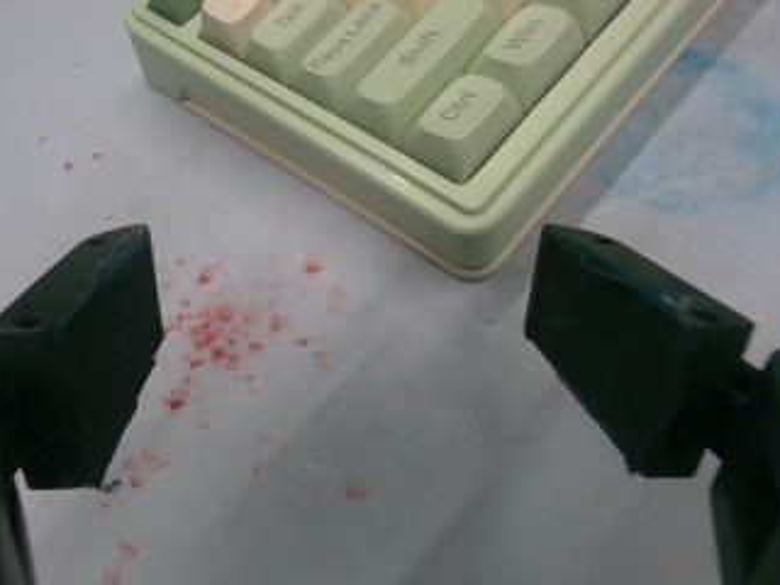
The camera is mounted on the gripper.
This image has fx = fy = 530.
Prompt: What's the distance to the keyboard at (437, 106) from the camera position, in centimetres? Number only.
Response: 11.7

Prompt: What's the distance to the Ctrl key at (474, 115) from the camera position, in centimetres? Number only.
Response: 11.3

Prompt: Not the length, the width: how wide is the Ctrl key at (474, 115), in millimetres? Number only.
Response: 22

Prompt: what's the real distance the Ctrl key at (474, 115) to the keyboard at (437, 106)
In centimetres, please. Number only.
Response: 0.9

